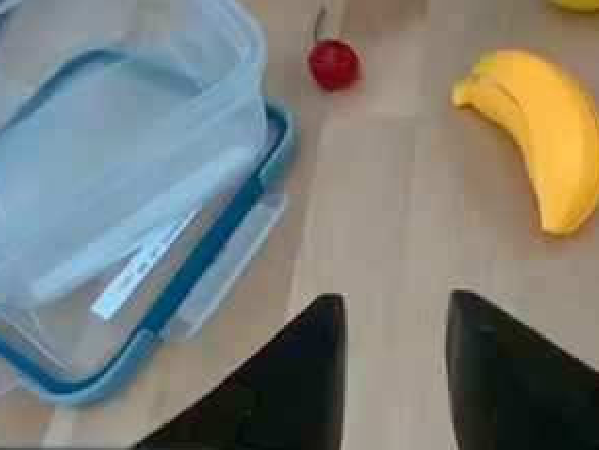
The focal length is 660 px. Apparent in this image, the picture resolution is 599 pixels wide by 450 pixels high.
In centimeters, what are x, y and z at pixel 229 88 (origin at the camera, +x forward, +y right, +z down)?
(25.2, -2.6, -5.2)

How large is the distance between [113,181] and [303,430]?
0.201 meters

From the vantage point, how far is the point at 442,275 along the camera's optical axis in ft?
0.884

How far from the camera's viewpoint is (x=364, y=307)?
271mm

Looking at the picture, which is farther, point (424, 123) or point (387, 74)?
point (387, 74)

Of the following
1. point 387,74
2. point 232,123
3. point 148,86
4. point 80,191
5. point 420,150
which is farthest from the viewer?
point 148,86

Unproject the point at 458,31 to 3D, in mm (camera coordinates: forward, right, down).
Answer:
(341, 84, -102)

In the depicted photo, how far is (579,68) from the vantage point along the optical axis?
308 mm

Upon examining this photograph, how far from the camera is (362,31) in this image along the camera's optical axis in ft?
1.182

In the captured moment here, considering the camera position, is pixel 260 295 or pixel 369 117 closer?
pixel 260 295

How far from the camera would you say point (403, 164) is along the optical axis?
0.305 meters

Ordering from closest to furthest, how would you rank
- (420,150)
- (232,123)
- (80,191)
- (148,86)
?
(80,191), (232,123), (420,150), (148,86)

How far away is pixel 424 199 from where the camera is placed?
292 mm

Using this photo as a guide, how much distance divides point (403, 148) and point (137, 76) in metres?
0.162

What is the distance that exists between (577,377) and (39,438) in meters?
0.255

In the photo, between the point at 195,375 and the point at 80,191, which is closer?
the point at 80,191

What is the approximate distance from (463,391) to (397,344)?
0.170 m

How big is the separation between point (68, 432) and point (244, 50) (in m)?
0.168

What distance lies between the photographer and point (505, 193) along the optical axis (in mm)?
282

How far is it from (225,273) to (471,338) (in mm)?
213

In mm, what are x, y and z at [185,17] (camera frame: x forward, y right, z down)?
(330, -56, -103)

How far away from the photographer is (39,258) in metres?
0.276

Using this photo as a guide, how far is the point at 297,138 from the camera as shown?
0.330m
